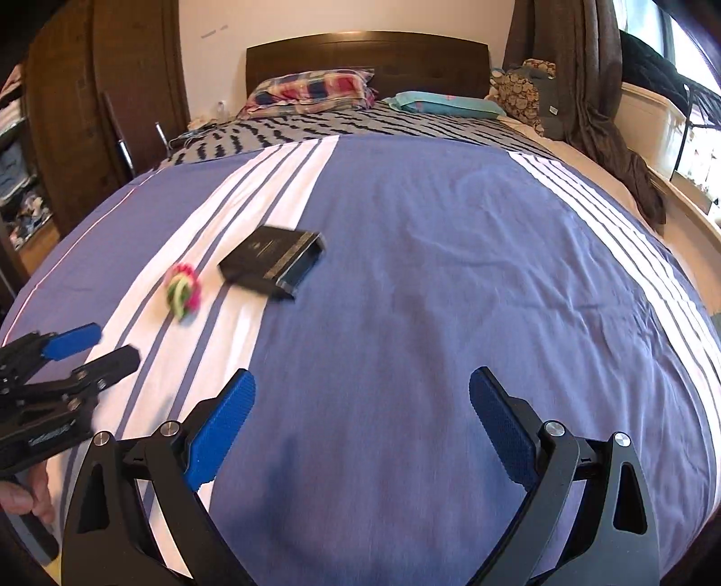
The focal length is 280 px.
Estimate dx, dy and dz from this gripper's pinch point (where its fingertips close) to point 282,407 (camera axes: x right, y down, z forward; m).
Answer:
(-0.048, 0.030, 0.027)

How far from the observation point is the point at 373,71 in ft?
3.953

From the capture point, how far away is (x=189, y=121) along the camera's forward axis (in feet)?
4.763

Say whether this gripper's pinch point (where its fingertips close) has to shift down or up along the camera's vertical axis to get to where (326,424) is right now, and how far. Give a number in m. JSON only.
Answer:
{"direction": "down", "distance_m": 0.036}

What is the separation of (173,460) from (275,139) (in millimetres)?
929

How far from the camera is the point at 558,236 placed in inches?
11.89

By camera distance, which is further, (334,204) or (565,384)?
(334,204)

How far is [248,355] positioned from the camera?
18.5 centimetres

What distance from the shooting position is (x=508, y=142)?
0.739 meters

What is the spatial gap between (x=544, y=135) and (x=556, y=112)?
0.183 meters

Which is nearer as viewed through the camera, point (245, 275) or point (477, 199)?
point (245, 275)

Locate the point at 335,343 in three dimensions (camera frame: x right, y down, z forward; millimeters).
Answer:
(-18, 31, 191)

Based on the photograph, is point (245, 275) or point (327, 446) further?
point (245, 275)

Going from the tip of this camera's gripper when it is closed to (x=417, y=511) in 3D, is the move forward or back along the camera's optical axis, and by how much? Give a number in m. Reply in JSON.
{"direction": "back", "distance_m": 0.022}

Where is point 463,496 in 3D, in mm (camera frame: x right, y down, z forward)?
(53, 103, 110)

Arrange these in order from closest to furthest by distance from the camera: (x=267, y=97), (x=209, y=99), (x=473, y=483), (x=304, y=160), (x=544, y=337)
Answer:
(x=473, y=483) → (x=544, y=337) → (x=304, y=160) → (x=267, y=97) → (x=209, y=99)

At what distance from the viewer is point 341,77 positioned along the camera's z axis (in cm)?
101.3

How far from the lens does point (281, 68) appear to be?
1.190 m

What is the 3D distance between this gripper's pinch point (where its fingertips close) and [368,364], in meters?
0.048

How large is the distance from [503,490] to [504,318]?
131 millimetres

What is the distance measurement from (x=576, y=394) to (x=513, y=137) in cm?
102.7

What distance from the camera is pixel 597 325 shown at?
19.4cm

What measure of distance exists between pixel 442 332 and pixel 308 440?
11.5cm

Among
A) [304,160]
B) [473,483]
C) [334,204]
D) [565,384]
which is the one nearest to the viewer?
[473,483]

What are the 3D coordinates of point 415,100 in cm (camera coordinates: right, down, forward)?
(25.1, -90.2, 102.5)

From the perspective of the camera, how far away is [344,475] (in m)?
0.125

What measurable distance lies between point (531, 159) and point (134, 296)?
2.906 ft
